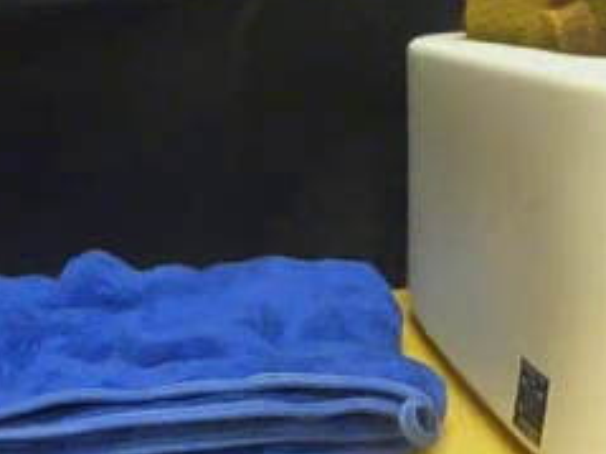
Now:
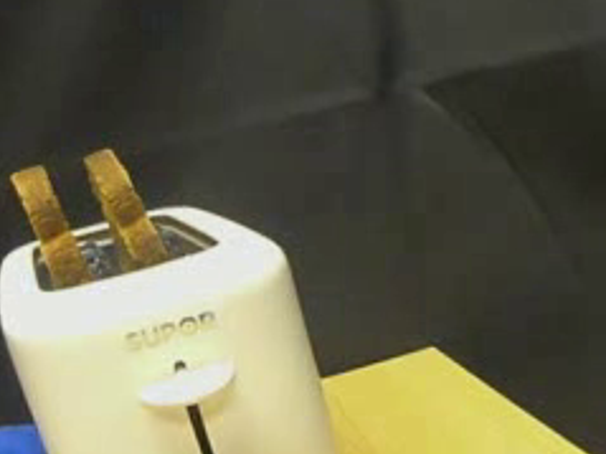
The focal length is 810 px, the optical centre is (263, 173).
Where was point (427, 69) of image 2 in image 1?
out of view
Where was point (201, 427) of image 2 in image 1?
out of view
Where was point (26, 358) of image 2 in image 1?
out of view
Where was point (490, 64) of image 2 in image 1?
out of view
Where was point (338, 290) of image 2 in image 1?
out of view
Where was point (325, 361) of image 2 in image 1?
out of view
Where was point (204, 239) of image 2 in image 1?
out of view
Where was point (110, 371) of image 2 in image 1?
out of view
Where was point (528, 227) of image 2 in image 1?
out of view
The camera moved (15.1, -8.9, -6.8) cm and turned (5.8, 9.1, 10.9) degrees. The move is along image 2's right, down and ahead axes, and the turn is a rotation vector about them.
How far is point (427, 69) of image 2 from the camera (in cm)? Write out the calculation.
Same point in image 1: out of view, so can't triangulate
Estimated depth ≈ 55.3 cm
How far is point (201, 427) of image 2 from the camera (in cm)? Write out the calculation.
Same point in image 1: out of view, so can't triangulate
Estimated depth ≈ 29.9 cm
